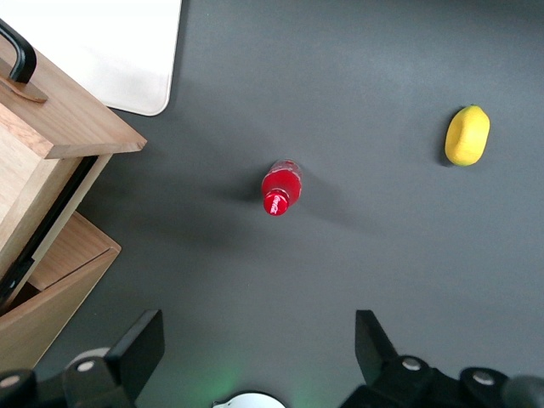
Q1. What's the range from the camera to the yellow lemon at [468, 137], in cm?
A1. 45.2 cm

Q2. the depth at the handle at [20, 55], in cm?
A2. 26.7 cm

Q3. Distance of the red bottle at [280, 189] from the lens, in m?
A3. 0.382 m

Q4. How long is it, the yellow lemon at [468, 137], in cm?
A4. 8.7 cm

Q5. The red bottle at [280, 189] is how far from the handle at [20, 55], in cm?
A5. 26.5 cm

